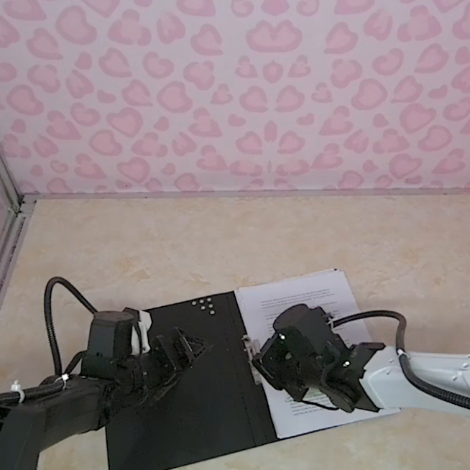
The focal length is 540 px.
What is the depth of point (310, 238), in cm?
116.6
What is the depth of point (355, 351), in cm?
71.4
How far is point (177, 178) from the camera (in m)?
1.245
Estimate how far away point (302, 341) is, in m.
0.726
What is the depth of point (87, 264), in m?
1.116
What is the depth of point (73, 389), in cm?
63.7
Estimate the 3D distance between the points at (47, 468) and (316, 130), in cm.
81.3
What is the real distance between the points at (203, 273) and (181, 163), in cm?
27.1
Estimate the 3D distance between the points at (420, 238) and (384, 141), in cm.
22.5
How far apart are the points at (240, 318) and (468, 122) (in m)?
0.631
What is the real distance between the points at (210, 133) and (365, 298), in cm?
46.9
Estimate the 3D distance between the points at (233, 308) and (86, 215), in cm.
42.0
